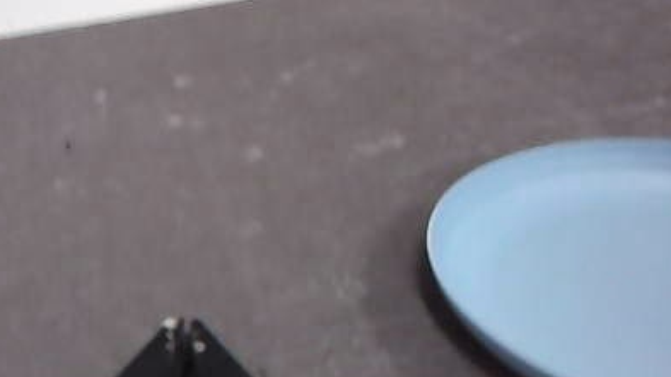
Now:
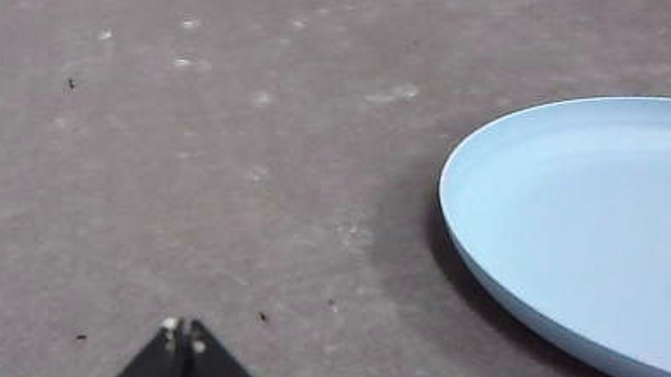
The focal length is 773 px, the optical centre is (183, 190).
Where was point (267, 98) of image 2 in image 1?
[259, 152]
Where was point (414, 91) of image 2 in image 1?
[400, 140]
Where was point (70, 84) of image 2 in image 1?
[68, 147]
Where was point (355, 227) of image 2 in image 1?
[349, 279]
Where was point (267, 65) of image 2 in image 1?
[257, 120]
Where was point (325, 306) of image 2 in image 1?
[321, 359]
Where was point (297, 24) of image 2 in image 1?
[286, 78]
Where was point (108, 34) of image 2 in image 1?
[103, 96]
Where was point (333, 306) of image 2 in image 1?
[329, 358]
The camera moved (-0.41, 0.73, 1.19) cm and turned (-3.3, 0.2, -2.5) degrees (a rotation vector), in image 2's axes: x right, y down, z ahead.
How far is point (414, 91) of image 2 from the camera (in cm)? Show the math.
In image 1: (400, 140)
Lens distortion: small
Without the rotation = (400, 140) rotated by (3.3, -0.2, 2.5) degrees = (401, 105)
Parallax in y = 105 - 91 = 14 px
Pixels from centre = 105 - 190 = -85 px
Depth = (focal length · move down - pixels from centre · move ahead) / parallax = (773 · 0.73 - (-85) · 1.19) / 14 = (564.29 - (-101.15)) / 14 = 665.44 / 14 = 47.5 cm
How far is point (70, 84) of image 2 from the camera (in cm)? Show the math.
In image 1: (68, 147)
Lens distortion: small
Without the rotation = (68, 147) rotated by (3.3, -0.2, 2.5) degrees = (68, 97)
Parallax in y = 97 - 84 = 13 px
Pixels from centre = 97 - 190 = -93 px
Depth = (focal length · move down - pixels from centre · move ahead) / parallax = (773 · 0.73 - (-93) · 1.19) / 13 = (564.29 - (-110.67)) / 13 = 674.96 / 13 = 51.9 cm
